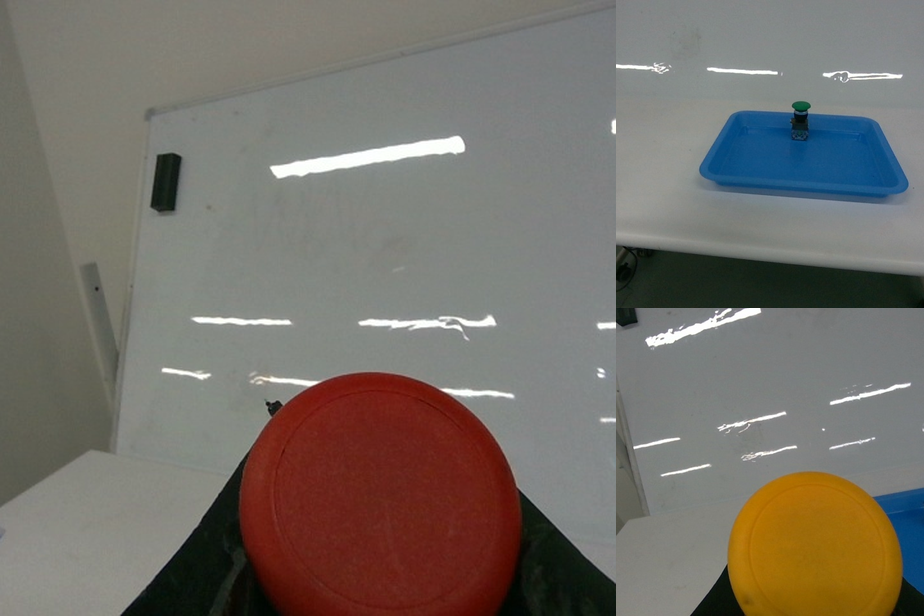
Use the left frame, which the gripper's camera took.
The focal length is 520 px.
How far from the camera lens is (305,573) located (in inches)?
2.38

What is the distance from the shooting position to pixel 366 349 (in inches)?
34.35

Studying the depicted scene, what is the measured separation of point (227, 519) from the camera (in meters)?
0.07

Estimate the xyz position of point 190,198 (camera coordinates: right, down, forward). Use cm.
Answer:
(-25.2, -23.5, 110.2)

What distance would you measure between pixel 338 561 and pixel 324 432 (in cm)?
1.7

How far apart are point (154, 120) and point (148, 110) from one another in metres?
0.04

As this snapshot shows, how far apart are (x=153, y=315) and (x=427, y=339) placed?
1.983 feet

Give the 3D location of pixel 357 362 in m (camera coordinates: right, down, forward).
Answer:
(0.085, 0.095, 0.877)

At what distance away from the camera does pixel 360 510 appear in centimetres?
6.6

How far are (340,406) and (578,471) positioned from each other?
0.76 m

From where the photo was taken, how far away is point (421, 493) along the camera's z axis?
0.07 meters

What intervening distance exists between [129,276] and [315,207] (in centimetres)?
47.3

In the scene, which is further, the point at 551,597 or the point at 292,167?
the point at 292,167

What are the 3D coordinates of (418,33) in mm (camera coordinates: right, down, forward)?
(207, -512, 956)

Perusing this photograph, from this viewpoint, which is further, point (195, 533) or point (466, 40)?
point (466, 40)

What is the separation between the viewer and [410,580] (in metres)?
0.06

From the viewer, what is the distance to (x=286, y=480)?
6.8 centimetres

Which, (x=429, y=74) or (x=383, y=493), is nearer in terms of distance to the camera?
(x=383, y=493)

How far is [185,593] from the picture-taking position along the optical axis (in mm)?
60

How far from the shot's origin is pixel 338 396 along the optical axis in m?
0.07
